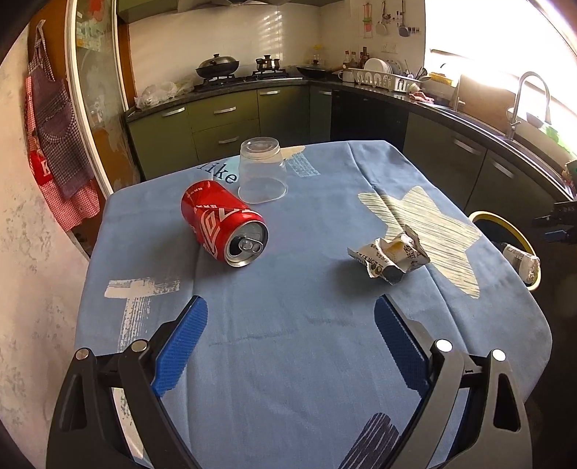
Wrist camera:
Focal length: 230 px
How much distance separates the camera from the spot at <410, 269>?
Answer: Roughly 21.2 cm.
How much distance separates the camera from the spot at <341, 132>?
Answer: Roughly 127.4 cm.
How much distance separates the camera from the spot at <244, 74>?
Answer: Roughly 147.4 cm.
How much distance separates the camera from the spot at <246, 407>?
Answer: Roughly 13.3 cm.
